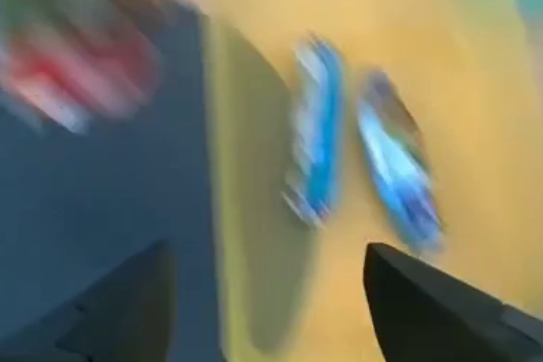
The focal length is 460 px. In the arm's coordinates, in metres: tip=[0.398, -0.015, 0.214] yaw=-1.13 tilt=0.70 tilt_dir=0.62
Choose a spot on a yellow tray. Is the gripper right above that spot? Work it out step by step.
Yellow tray: pixel (417, 17)
Where the gripper would land: (289, 320)
Gap right in the picture ≈ 0.102 m
Gap up in the picture ≈ 0.215 m
Picture right, in the arm's axes = (cos(yaw), sin(yaw)) = (cos(-1.13), sin(-1.13)) = (0.427, -0.904)
Picture up, in the arm's axes = (-sin(yaw), cos(yaw)) = (0.904, 0.427)
Move = gap right · picture right + gap up · picture up = 0.102 · (0.427, -0.904) + 0.215 · (0.904, 0.427) = (0.238, 0.000) m
Target = tip + move = (0.398, -0.015) + (0.238, 0.000) = (0.636, -0.015) m
Length of the move = √(0.238² + 0.000²) = 0.238 m
Lined up (within 0.02 m)? 0.238 ≥ 0.02, so no
